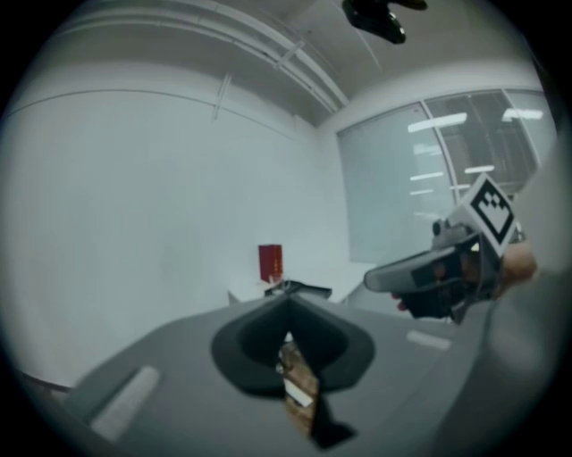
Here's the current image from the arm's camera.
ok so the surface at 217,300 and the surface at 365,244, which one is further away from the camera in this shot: The surface at 365,244
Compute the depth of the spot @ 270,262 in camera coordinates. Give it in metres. 0.884 metres
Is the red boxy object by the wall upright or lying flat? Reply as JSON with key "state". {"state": "upright"}
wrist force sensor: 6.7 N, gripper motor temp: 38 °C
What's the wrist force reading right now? The wrist force sensor reads 6.7 N.
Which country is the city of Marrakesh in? Marrakesh is in Morocco.
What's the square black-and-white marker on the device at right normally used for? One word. Tracking
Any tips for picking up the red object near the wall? Grip its sides gently, keep it upright.
